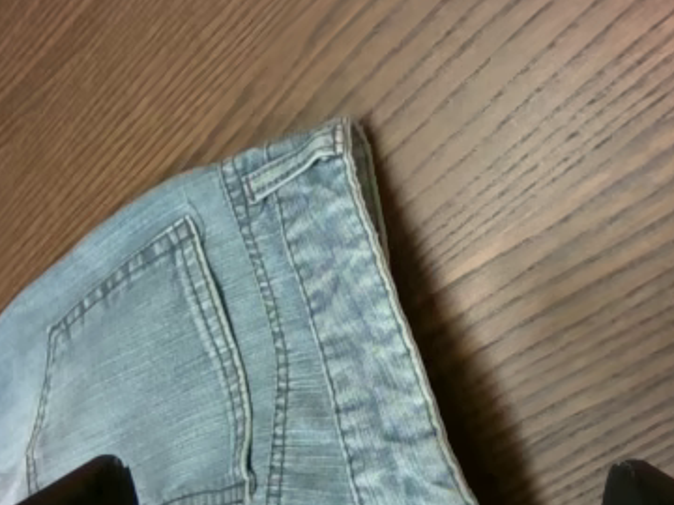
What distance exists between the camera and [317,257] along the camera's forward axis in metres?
0.243

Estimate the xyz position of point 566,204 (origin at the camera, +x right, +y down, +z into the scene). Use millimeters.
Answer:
(84, -17, 220)

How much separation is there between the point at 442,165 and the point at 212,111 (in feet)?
0.371

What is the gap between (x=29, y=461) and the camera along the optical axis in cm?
34.5

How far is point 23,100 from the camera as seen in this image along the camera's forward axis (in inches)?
13.31

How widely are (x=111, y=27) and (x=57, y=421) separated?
20.7cm

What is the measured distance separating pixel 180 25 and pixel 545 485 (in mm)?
257

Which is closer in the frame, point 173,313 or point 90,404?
point 173,313

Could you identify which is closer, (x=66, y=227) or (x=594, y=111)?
(x=594, y=111)

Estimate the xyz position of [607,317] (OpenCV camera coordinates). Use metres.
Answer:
(0.099, 0.024, 0.217)

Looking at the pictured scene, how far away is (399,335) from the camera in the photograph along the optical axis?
0.229m

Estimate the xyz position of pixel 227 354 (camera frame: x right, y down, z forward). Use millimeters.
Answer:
(-49, 46, 274)

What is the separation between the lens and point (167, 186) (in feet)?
0.941

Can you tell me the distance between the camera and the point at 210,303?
27.6cm

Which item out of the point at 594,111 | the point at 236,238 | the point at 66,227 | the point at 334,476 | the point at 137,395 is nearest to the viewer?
the point at 594,111

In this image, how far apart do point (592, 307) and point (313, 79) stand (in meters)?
0.146

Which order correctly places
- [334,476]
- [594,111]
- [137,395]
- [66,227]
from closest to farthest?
[594,111], [334,476], [137,395], [66,227]

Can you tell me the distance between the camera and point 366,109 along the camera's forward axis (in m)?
0.251

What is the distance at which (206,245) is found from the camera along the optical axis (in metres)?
0.274

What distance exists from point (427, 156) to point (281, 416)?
0.126 meters

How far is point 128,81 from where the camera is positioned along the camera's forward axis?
0.305 meters

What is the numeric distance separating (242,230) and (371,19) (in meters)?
0.102

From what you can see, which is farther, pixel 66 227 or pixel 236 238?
pixel 66 227
